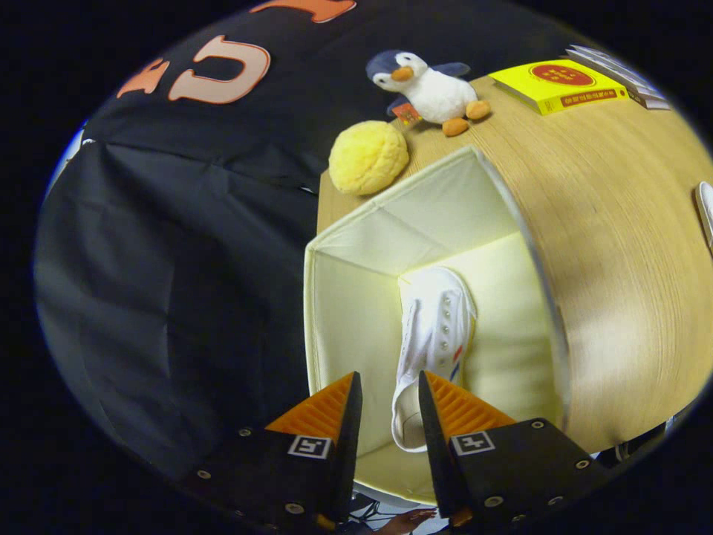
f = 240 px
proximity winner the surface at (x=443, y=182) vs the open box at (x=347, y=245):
The surface at (x=443, y=182)
